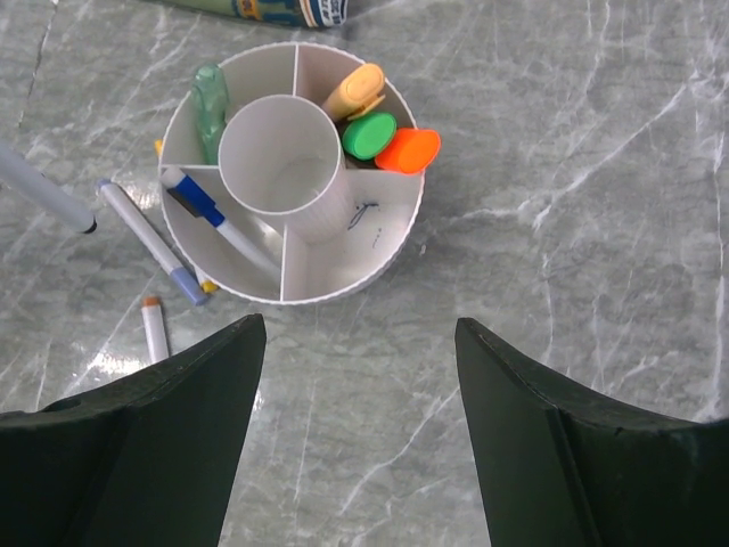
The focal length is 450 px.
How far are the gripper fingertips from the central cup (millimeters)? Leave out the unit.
183
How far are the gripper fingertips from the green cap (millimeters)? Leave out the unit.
109
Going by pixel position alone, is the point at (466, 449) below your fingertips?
yes
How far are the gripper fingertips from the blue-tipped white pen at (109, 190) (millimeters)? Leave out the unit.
282
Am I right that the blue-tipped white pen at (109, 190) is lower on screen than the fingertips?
no
